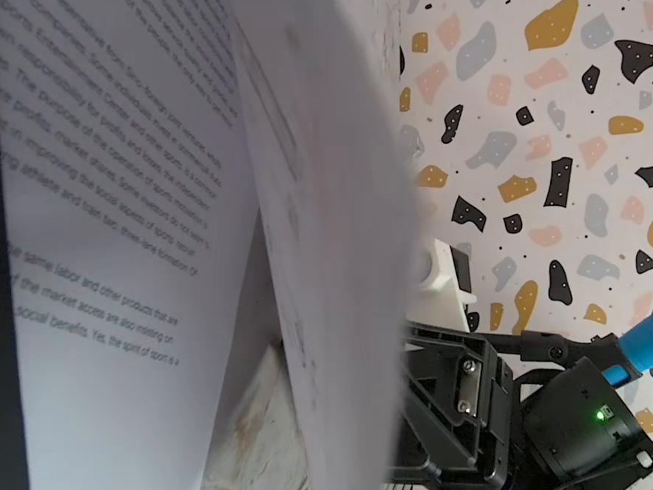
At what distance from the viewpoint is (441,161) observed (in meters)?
0.580

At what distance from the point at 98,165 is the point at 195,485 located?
0.124m

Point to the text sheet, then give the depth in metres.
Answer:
(123, 98), 0.163 metres

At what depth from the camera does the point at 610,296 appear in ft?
1.781

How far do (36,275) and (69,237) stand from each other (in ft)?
0.045

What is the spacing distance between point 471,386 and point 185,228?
6.03 inches

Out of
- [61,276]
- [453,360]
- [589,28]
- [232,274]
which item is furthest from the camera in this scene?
[589,28]

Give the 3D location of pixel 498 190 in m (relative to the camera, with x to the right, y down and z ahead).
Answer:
(0.202, -0.058, 0.565)

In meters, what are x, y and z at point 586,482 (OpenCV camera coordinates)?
(0.155, 0.132, 0.279)

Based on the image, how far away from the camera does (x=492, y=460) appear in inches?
9.46

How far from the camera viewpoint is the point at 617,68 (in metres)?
0.510

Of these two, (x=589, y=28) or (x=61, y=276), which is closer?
(x=61, y=276)

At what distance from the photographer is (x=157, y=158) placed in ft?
0.587

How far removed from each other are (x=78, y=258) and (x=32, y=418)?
1.64 inches

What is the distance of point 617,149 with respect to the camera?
52.2 cm

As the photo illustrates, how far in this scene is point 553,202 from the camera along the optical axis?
21.59 inches

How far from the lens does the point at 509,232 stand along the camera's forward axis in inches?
22.31

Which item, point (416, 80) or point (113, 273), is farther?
point (416, 80)
